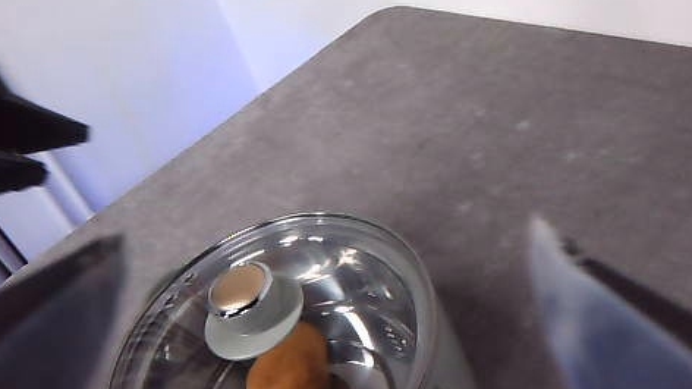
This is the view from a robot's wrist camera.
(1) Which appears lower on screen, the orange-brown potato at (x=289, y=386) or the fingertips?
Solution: The orange-brown potato at (x=289, y=386).
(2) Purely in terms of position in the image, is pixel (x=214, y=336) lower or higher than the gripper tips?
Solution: Lower.
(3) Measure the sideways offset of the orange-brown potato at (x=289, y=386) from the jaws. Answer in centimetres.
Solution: Left by 2.9 cm.
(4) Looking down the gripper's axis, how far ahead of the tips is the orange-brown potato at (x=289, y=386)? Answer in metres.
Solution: Around 0.248 m.
